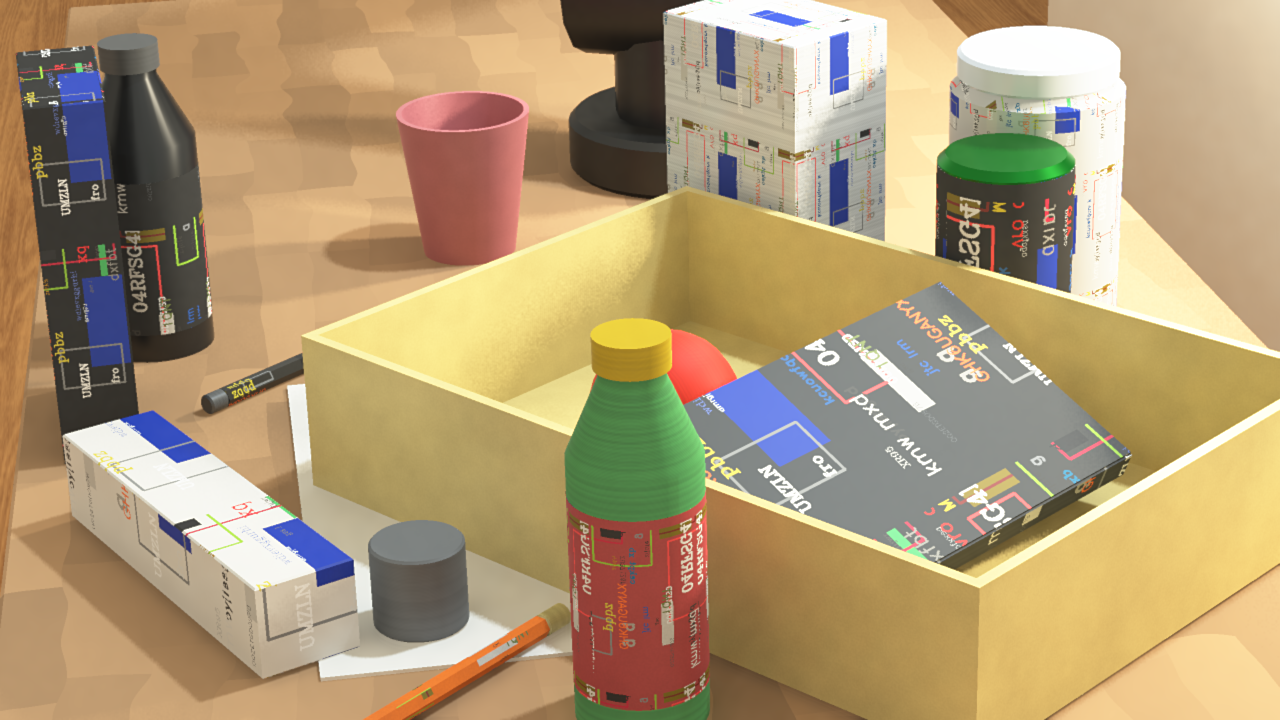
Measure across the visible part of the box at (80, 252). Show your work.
True size ≈ 3.6 cm
Endpoints: (40, 258), (120, 248)
Size in pixels = sqrt((120 - 40)^2 + (258 - 248)^2) = 81 px
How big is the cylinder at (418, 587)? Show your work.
True size ≈ 5.1 cm
Endpoints: (415, 520), (422, 641)
Size in pixels = sqrt((422 - 415)^2 + (641 - 520)^2) = 121 px
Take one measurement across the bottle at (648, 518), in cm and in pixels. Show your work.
True size ≈ 5.2 cm
Endpoints: (567, 521), (706, 517)
Size in pixels = sqrt((706 - 567)^2 + (521 - 517)^2) = 139 px
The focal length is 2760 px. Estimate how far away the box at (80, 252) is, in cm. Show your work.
Depth = focal length * true size / size in pixels = 2760 * 3.6 / 81 = 122.7 cm
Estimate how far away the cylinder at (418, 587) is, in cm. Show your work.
Depth = focal length * true size / size in pixels = 2760 * 5.1 / 121 = 116.3 cm
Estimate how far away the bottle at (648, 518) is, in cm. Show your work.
Depth = focal length * true size / size in pixels = 2760 * 5.2 / 139 = 103.3 cm
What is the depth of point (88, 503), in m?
1.23
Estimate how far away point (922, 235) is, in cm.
156.6
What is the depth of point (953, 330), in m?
1.25
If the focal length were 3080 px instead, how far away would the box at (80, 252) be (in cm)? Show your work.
Depth = focal length * true size / size in pixels = 3080 * 3.6 / 81 = 136.9 cm
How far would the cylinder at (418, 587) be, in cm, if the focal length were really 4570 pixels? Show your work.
Depth = focal length * true size / size in pixels = 4570 * 5.1 / 121 = 192.6 cm
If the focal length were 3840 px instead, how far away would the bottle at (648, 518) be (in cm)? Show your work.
Depth = focal length * true size / size in pixels = 3840 * 5.2 / 139 = 143.7 cm
